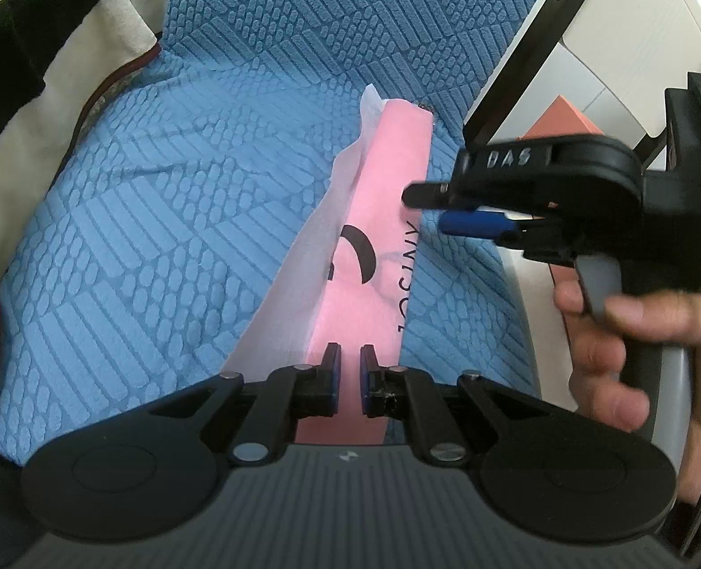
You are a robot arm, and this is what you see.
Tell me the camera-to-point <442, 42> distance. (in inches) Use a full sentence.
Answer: Point <442, 42> has a depth from the camera of 10.3 inches.
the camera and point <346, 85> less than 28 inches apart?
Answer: Yes
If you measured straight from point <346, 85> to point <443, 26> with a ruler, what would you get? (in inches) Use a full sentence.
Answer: The actual distance between point <346, 85> and point <443, 26> is close to 4.7 inches.
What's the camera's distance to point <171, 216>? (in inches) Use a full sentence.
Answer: Point <171, 216> appears at a camera distance of 7.3 inches.
